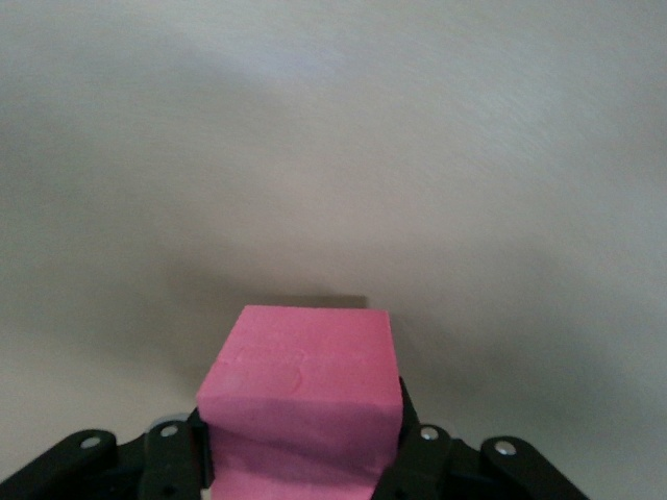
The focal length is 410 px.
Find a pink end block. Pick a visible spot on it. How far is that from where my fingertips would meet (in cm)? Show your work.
Where the fingertips would meet: at (311, 407), depth: about 16.4 cm
Pink end block: at (299, 401), depth: about 11.2 cm
Forward = object depth - fingertip depth = 11.2 - 16.4 = -5.2 cm
Right of the fingertips: about 0.0 cm
Down from the fingertips: about -2.1 cm
Straight-line distance = sqrt(forward^2 + right^2 + down^2) = sqrt((-5.2)^2 + 0.0^2 + (-2.1)^2) = 5.6 cm
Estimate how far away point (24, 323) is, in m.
0.19
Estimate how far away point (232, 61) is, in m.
0.15
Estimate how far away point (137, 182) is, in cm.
16.4
